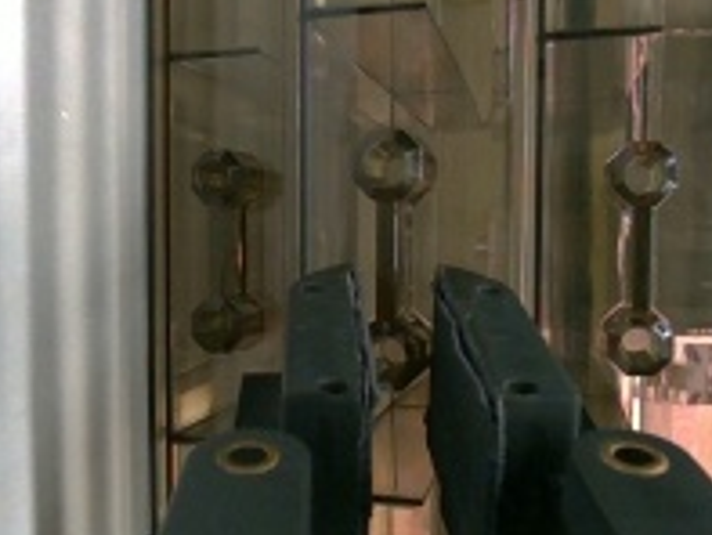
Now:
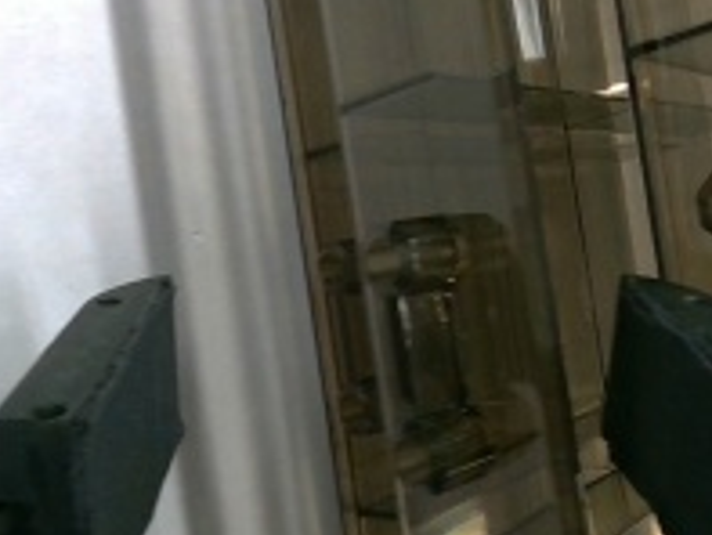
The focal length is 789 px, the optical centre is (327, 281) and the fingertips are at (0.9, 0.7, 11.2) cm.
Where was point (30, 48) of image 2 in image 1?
out of view
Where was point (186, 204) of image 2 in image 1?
[61, 79]
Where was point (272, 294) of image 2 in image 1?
[120, 187]
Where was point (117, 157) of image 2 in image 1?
[16, 30]
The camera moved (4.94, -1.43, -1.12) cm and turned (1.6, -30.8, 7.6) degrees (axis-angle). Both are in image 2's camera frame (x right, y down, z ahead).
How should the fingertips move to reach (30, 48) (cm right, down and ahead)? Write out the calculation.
In image 1: out of view, so can't triangulate
Depth ≈ 12.5 cm
Right of the camera = (x - centre x) * depth / focal length = (30 - 327) * 12.5 / 789 = -4.7 cm
Down from the camera = (y - centre y) * depth / focal length = (48 - 281) * 12.5 / 789 = -3.7 cm
From the fingertips = (right, down, depth) - fingertips = (-4.7, -3.7, 12.5) - (0.9, 0.7, 11.2) = (-5.6, -4.4, 1.3) cm
Between the fingers? no
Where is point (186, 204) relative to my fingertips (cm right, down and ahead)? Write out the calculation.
In image 1: (61, 79)
Lens distortion: small
With the camera's turn undone = (61, 79) rotated by (-1.6, 30.8, -7.6) degrees = (474, 117)
Parallax in x = 474 - 186 = 288 px
Pixels from centre = 474 - 327 = 147 px
Depth = (focal length * move right - pixels from centre * move ahead) / parallax = (789 * 4.94 - 147 * (-1.12)) / 288 = (3897.66 - (-164.64)) / 288 = 4062.3 / 288 = 14.1 cm
Right of the camera = (x - centre x) * depth / focal length = (186 - 327) * 14.1 / 789 = -2.5 cm
Down from the camera = (y - centre y) * depth / focal length = (204 - 281) * 14.1 / 789 = -1.4 cm
From the fingertips = (right, down, depth) - fingertips = (-2.5, -1.4, 14.1) - (0.9, 0.7, 11.2) = (-3.4, -2.1, 2.9) cm
Between the fingers? no
